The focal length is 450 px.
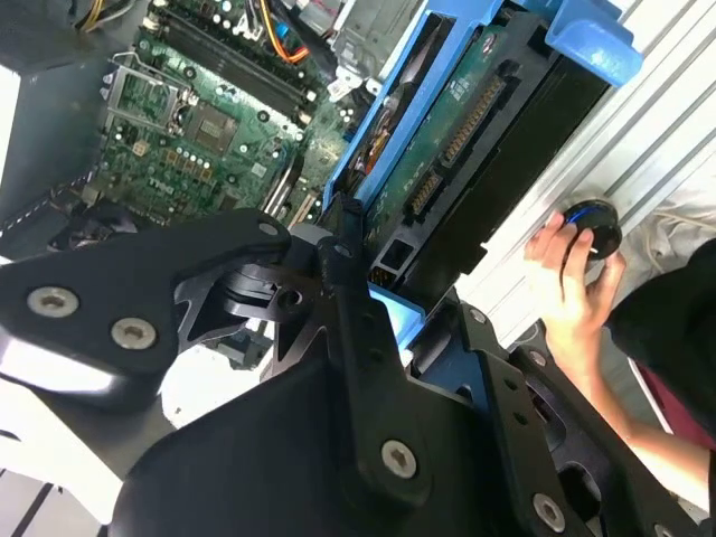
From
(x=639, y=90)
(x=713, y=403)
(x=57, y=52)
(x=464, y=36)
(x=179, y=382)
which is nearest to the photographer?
(x=464, y=36)

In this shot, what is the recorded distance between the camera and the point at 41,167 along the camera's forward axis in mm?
359

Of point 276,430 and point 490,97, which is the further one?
point 490,97

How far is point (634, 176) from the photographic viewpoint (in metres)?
0.47

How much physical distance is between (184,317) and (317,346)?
0.03 m

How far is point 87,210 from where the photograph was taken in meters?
0.40

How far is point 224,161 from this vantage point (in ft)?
1.47

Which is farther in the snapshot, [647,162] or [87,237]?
[647,162]

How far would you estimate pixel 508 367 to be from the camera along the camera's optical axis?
0.10 metres

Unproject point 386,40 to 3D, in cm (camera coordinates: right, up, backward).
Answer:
(2.7, 20.2, -39.6)

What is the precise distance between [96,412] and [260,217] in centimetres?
6.0

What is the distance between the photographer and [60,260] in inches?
2.84

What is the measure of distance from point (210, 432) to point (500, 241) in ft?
1.61

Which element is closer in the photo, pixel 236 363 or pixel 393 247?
pixel 393 247

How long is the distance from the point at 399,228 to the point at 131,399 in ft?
0.25

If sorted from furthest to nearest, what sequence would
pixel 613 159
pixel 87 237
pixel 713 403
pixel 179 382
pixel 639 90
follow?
pixel 713 403 > pixel 179 382 > pixel 613 159 > pixel 639 90 > pixel 87 237

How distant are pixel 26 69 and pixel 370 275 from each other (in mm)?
297

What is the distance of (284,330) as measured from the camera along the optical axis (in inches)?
4.29

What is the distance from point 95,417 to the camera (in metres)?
0.06

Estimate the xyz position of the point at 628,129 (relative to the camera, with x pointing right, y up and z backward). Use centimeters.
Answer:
(27.5, 13.9, -44.4)

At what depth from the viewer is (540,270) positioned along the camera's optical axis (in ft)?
1.54

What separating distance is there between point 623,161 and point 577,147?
54 millimetres

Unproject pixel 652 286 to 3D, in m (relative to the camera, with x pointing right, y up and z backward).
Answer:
(0.508, -0.035, -0.752)
